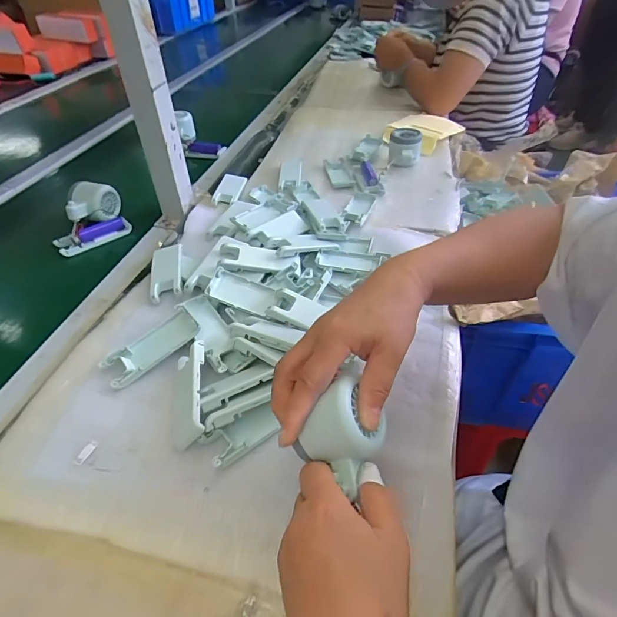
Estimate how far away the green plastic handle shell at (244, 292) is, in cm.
47.0
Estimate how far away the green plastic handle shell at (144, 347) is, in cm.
43.2
